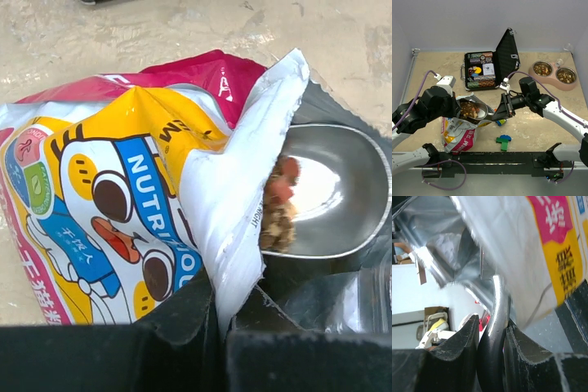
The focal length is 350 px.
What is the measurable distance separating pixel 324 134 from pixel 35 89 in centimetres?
30.6

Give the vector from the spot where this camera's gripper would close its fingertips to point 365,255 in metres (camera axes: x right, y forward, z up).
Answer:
(0.090, 0.055, -0.011)

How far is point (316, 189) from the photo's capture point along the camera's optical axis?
0.681 feet

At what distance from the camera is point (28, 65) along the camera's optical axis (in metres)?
0.381

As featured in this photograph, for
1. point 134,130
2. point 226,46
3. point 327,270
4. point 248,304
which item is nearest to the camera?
point 248,304

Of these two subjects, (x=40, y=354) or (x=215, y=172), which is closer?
(x=40, y=354)

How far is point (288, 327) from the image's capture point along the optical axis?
73 mm

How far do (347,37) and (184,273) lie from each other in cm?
43.5

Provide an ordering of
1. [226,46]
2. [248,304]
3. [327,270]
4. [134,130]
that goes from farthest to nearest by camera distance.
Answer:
[226,46] > [327,270] > [134,130] > [248,304]

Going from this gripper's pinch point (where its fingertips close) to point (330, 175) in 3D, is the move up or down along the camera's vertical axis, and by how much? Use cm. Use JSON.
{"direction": "up", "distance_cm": 3.8}

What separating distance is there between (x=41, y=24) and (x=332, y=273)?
1.223ft

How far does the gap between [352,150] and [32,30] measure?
34.6 cm

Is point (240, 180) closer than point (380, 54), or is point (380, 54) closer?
point (240, 180)

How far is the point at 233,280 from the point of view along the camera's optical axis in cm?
9.3

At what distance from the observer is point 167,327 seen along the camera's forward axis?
7.4 centimetres

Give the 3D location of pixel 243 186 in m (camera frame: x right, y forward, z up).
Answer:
(0.014, 0.102, 0.003)

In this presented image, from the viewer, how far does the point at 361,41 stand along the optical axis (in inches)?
17.64

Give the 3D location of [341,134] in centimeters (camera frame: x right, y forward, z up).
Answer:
(8.7, 19.9, 3.6)

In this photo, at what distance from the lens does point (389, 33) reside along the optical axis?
1.493 feet

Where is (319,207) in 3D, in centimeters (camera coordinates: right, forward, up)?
(7.6, 20.8, -0.7)

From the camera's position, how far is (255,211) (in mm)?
99

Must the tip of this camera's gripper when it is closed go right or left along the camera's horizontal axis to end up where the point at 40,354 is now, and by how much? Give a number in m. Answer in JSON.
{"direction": "left", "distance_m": 0.028}

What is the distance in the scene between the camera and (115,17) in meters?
0.396

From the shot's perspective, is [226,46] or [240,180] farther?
[226,46]

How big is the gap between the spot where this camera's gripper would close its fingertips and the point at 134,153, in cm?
5.9

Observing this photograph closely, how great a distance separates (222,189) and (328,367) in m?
0.077

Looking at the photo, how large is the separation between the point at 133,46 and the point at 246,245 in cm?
36.0
